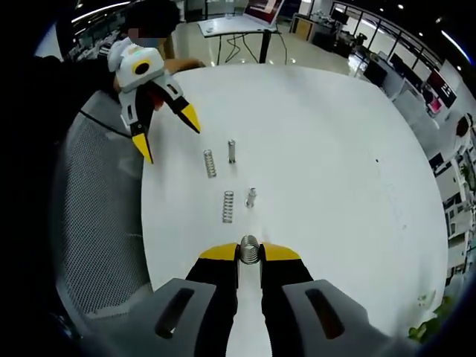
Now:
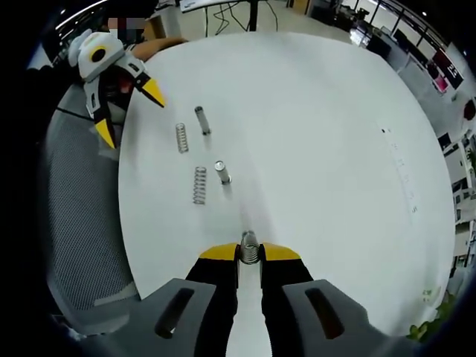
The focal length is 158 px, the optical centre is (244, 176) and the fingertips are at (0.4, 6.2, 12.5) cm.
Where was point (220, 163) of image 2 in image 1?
[255, 190]
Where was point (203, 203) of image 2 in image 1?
[230, 222]
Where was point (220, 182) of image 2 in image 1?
[247, 204]
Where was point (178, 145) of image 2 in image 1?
[207, 170]
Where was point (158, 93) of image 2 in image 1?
[195, 119]
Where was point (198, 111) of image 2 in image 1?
[230, 144]
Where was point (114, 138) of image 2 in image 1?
[150, 154]
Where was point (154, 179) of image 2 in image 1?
[182, 198]
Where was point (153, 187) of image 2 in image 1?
[181, 205]
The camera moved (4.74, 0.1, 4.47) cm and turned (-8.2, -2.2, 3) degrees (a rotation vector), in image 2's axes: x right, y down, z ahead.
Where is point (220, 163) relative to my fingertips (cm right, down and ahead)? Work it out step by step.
Same point in image 1: (255, 190)
Lens distortion: small
With the camera's turn undone = (255, 190) rotated by (8.2, 2.2, -3) degrees = (261, 167)
Shift in x = 261 - 220 = 41 px
Pixels from centre = 261 - 244 = 17 px
Depth = (focal length * move right - pixels from centre * move ahead) / shift = (158 * 4.74 - 17 * 4.47) / 41 = (748.92 - 75.99) / 41 = 672.93 / 41 = 16.4 cm
Right of the camera = (x - centre x) * depth / focal length = (220 - 244) * 16.4 / 158 = -2.5 cm
Down from the camera = (y - centre y) * depth / focal length = (163 - 176) * 16.4 / 158 = -1.3 cm
Offset = (right, down, depth) - fingertips = (-2.5, -1.3, 16.4) - (0.4, 6.2, 12.5) = (-2.9, -7.5, 3.9) cm
Between the fingers? no
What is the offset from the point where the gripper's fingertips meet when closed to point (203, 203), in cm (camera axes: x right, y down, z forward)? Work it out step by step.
Same point in image 1: (230, 222)
Lens distortion: small
With the camera's turn undone = (230, 222) rotated by (8.2, 2.2, -3) degrees = (238, 199)
Shift in x = 238 - 203 = 35 px
Pixels from centre = 238 - 244 = -6 px
Depth = (focal length * move right - pixels from centre * move ahead) / shift = (158 * 4.74 - (-6) * 4.47) / 35 = (748.92 - (-26.82)) / 35 = 775.74 / 35 = 22.2 cm
Right of the camera: about -6.0 cm
Down from the camera: about 3.9 cm
Offset = (right, down, depth) - fingertips = (-6.0, 3.9, 22.2) - (0.4, 6.2, 12.5) = (-6.4, -2.3, 9.7) cm
Between the fingers? no
